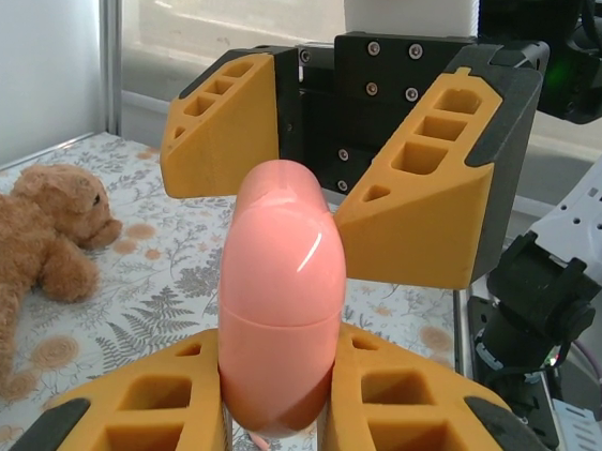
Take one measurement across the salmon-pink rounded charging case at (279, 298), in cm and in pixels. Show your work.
Actual size ≈ 2.0 cm
Edge pixels: (218, 293), (342, 305)
Size in pixels = sqrt((342 - 218)^2 + (305 - 293)^2) = 125 px
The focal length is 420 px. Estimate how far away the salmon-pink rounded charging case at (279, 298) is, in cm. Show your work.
Distance = focal length * actual size / size in pixels = 420 * 2.0 / 125 = 6.7 cm
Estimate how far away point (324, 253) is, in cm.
6.5
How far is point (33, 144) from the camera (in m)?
0.80
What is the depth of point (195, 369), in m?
0.07
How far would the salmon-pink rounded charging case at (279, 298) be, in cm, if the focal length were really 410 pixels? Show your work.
Distance = focal length * actual size / size in pixels = 410 * 2.0 / 125 = 6.6 cm
